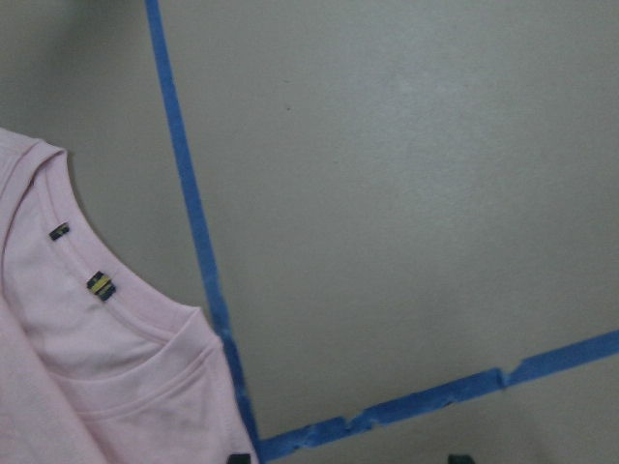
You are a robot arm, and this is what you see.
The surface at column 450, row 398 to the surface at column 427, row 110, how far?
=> 16.0cm
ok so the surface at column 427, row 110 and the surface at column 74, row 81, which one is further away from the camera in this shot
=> the surface at column 74, row 81
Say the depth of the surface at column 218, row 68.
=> 30.1cm
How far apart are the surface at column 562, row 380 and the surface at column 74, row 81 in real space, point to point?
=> 35.4cm
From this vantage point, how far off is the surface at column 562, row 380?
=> 20.6cm
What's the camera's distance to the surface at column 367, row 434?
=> 21.1cm
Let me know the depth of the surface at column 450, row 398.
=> 21.1cm
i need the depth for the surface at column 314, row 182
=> 26.1cm
